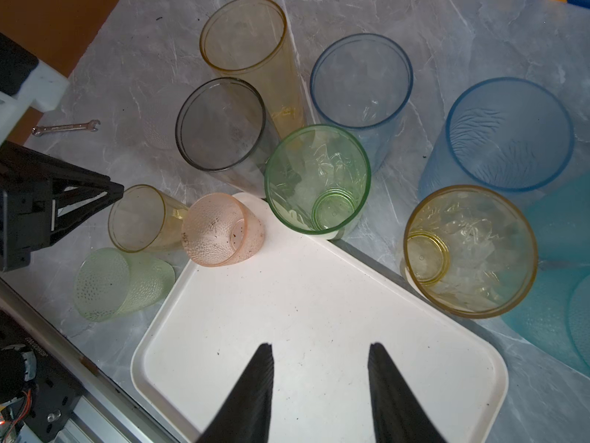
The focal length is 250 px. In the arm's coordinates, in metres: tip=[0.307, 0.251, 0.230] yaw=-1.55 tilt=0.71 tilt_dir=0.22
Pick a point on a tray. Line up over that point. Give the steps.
Tray: at (302, 299)
Going straight down, the gripper lands at: (351, 300)
Gap right in the picture ≈ -0.060 m
Gap up in the picture ≈ 0.000 m
Picture right, in the arm's axes = (cos(yaw), sin(yaw)) = (cos(-1.55), sin(-1.55)) = (0.021, -1.000)
Picture up, in the arm's axes = (-sin(yaw), cos(yaw)) = (1.000, 0.021)
Move = gap right * picture right + gap up * picture up = -0.060 * (0.021, -1.000) + 0.000 * (1.000, 0.021) = (-0.001, 0.060) m
Goal = tip + move = (0.307, 0.251) + (-0.001, 0.060) = (0.306, 0.311) m
Length of the move = sqrt((-0.001)^2 + 0.060^2) = 0.060 m
Lined up to begin with (within 0.02 m)? 0.060 >= 0.02, so no
